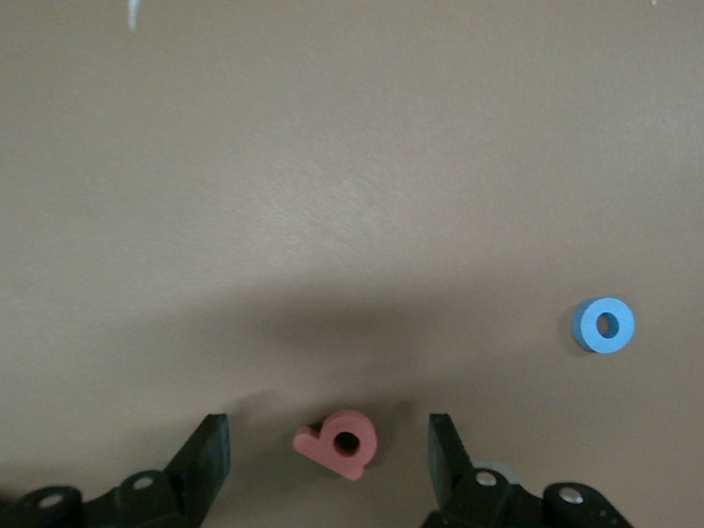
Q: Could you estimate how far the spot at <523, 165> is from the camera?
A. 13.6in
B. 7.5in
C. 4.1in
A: B
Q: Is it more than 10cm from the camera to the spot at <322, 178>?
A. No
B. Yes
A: B
